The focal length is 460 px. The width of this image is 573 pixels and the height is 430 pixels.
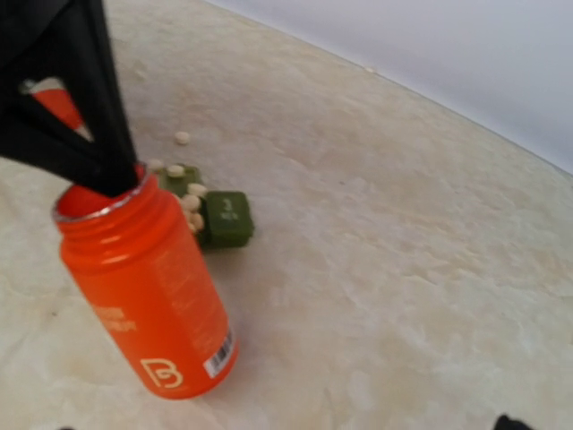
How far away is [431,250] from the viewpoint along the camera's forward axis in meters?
0.348

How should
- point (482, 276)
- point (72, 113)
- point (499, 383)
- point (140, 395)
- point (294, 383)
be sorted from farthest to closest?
1. point (72, 113)
2. point (482, 276)
3. point (499, 383)
4. point (294, 383)
5. point (140, 395)

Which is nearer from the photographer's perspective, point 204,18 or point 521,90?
point 521,90

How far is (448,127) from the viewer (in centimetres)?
48.5

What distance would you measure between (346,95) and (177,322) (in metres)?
0.374

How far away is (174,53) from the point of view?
1.605 ft

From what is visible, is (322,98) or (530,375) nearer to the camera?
(530,375)

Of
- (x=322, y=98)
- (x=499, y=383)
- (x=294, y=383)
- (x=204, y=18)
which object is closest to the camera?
(x=294, y=383)

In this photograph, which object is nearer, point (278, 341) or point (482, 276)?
point (278, 341)

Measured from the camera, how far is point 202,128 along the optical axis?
40.2cm

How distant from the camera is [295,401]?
245mm

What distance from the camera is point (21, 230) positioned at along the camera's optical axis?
0.289 meters

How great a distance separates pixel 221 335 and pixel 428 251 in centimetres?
20.2

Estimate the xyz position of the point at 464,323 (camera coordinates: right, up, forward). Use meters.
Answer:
(0.128, -0.076, 0.303)

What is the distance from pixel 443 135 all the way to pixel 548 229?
5.78 inches

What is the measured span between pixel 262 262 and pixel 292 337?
0.059 metres

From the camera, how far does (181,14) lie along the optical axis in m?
0.566

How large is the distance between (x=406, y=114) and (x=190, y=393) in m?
0.390

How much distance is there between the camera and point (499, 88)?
0.501 meters

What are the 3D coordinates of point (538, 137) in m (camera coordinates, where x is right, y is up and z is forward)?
(0.311, 0.094, 0.506)

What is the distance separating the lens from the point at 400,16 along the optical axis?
518mm

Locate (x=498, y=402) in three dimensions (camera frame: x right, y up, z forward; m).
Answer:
(0.138, -0.120, 0.264)
